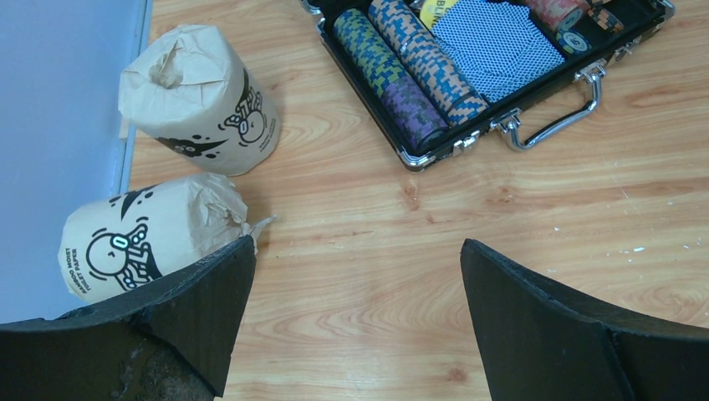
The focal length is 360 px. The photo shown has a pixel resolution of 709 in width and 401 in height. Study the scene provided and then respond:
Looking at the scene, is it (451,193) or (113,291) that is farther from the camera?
(451,193)

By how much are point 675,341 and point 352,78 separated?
0.361 metres

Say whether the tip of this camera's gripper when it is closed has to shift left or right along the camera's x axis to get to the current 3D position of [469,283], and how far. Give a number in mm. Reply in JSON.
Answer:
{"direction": "right", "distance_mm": 43}

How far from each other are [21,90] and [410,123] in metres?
0.405

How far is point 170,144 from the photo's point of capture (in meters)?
0.332

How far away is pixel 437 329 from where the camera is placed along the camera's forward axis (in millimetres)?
327

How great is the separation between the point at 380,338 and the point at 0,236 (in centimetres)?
37.3

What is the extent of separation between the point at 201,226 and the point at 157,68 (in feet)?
0.481

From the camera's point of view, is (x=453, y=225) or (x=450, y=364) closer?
(x=450, y=364)

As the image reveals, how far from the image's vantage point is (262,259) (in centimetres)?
37.0

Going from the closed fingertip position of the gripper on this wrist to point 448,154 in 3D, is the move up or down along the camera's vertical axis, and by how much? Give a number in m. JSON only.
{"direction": "up", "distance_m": 0.065}

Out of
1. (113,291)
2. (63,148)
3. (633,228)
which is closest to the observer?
(113,291)

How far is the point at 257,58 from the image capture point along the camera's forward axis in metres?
0.444

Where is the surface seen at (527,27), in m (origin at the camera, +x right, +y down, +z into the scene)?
(0.172, -0.183, 0.372)

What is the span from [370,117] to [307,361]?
0.845ft

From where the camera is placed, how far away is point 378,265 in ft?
1.152

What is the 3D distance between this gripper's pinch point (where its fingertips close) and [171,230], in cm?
19.8

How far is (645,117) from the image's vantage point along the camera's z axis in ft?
1.161

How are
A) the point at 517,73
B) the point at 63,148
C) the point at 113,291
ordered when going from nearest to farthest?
the point at 113,291 → the point at 517,73 → the point at 63,148

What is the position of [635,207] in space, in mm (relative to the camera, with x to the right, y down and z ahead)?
(254, 3, 332)

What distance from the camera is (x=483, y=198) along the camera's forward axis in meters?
0.355

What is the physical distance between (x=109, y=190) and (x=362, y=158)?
337mm

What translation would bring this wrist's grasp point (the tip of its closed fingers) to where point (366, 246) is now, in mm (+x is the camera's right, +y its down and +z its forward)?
(7, 24, 209)

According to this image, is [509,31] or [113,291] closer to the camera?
[113,291]

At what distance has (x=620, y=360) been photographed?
6.1 centimetres

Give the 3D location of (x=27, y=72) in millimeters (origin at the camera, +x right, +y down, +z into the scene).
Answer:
(-356, -141, 381)

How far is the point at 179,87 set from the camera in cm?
30.2
